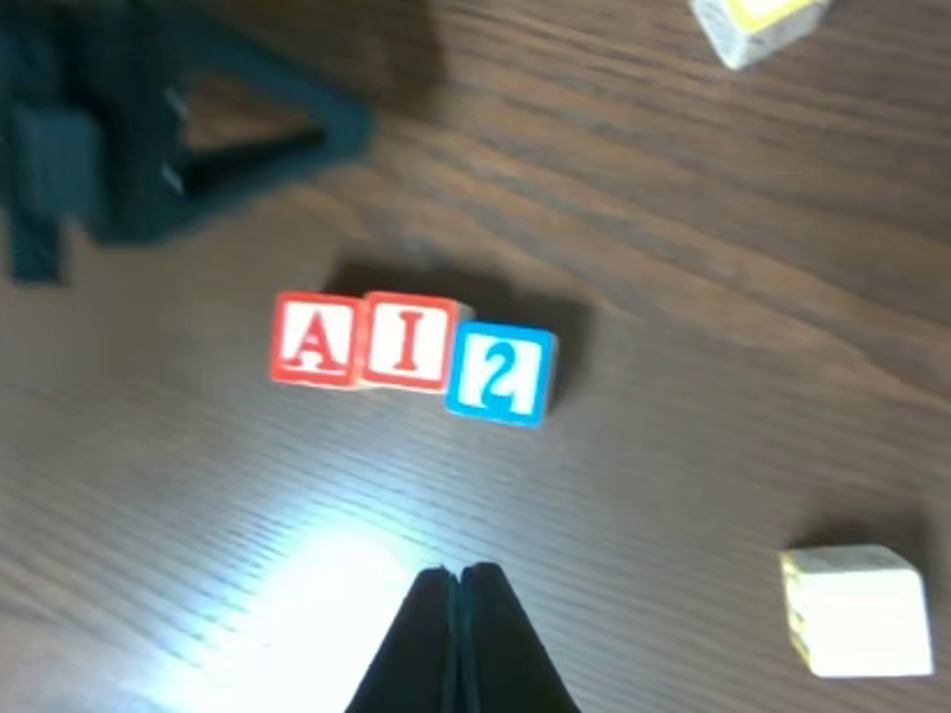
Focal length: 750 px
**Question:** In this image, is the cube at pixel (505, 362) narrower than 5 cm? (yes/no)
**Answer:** yes

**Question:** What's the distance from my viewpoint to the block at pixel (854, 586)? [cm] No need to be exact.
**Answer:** approximately 21 cm

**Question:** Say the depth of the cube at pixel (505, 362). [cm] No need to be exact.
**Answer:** approximately 23 cm

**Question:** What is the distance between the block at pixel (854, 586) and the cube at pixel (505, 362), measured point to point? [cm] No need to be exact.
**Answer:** approximately 12 cm

